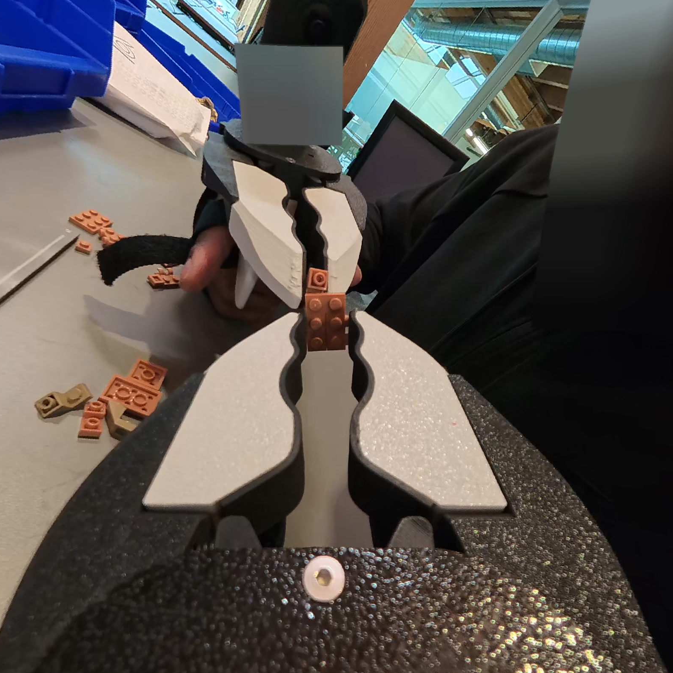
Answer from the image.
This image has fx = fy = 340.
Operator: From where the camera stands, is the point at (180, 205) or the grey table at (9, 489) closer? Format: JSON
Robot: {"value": "grey table at (9, 489)"}
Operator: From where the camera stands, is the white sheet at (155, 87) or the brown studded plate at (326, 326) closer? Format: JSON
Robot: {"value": "brown studded plate"}
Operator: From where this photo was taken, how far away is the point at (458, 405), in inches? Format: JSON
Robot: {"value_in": 3.3}
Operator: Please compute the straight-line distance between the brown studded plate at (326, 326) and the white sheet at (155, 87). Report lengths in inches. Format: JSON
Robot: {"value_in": 17.8}
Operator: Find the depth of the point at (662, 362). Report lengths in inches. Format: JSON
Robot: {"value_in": 8.2}
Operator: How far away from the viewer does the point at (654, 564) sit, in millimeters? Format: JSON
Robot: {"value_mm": 185}
